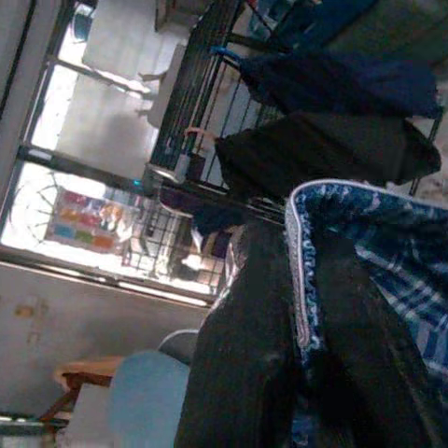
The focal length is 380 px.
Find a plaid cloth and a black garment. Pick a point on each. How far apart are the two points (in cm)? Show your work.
Plaid cloth: pixel (441, 257), depth ≈ 10.4 cm
Black garment: pixel (301, 148), depth ≈ 71.5 cm
Gap in the image plane ≈ 15.0 cm
Depth gap = 71.5 - 10.4 = 61.1 cm
Total distance = √(gap in the image plane² + depth gap²) = √(15.0² + 61.1²) = 62.9 cm
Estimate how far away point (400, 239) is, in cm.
10.2
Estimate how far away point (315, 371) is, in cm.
6.0
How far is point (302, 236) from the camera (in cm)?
7.4
